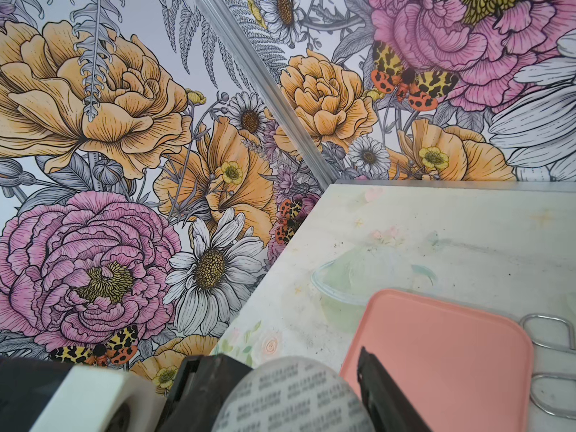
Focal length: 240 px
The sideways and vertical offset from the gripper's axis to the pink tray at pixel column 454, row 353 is 22.1cm right and 21.2cm down.
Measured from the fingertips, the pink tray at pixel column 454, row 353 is 34.9cm away.
